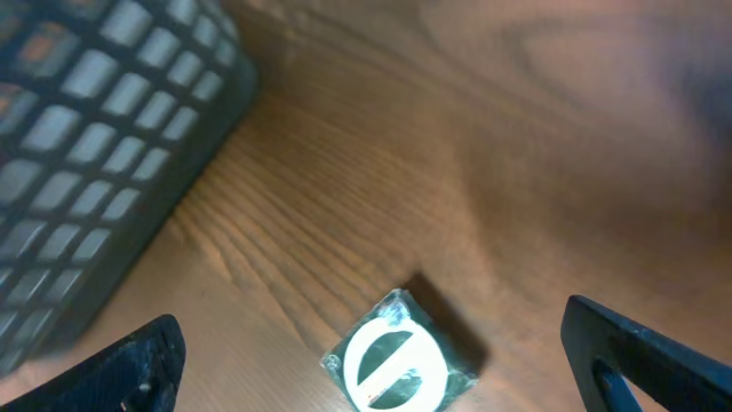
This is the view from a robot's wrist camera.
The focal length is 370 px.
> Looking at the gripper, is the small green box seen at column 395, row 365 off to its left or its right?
Right!
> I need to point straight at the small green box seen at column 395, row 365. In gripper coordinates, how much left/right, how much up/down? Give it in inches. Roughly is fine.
The gripper should go 1 inch to the right and 4 inches down.
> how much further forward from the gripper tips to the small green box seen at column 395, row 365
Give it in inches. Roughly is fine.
Something like 3 inches.
